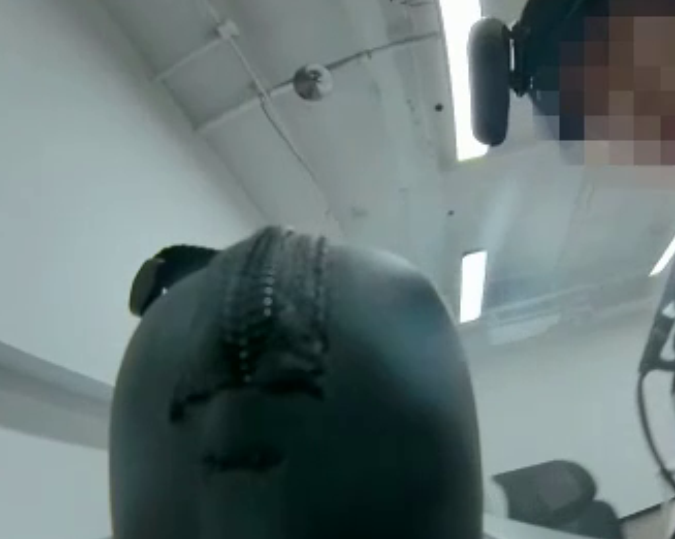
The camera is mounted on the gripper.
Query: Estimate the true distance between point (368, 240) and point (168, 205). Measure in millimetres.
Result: about 1720 millimetres
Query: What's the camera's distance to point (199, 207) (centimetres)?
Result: about 149.4 centimetres
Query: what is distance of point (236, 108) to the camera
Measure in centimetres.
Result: about 172.7 centimetres
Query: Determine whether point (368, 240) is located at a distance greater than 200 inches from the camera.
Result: no
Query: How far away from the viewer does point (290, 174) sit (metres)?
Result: about 2.104 metres
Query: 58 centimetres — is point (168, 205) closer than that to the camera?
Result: no
